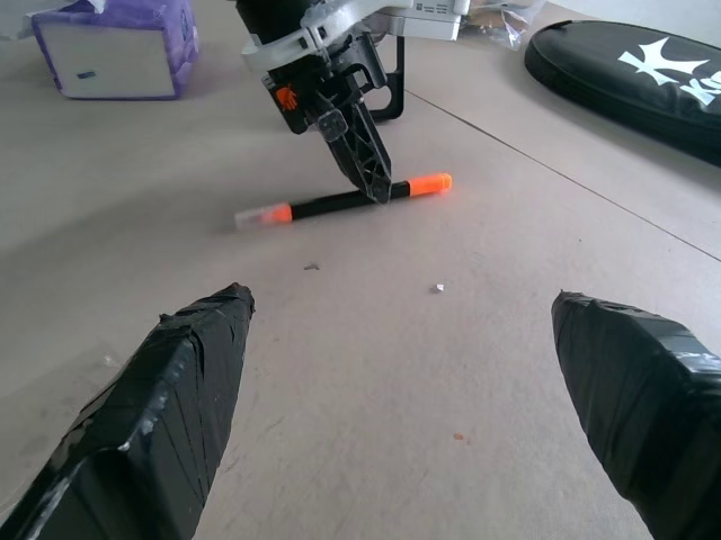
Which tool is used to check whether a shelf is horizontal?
A spirit level

Quick check: how far is the spot at (80, 172) from the spot at (566, 279) (m)? Leave out the unit.
0.301

Next, the distance between the spot at (408, 470) and the pen located at (327, 206). Give it in m. Leave out the unit.
0.152

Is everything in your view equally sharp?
No, the picture is a little soft, and the clear end of the marker looks blurred.

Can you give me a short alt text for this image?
A robotic gripper reaches down to a marker on a pale surface, seen from between two black-wrapped gripper fingers.

How far back from the lens is the pen located at (327, 206) (m)? Leave out the unit.
0.262

What's the length of the vector from the spot at (483, 165) to the spot at (506, 521) (m)? Leave out the unit.
0.226

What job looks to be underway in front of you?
Another robot arm seems to be picking up or putting down a marker.

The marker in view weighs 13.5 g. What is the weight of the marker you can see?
The marker weighs 13.5 g.

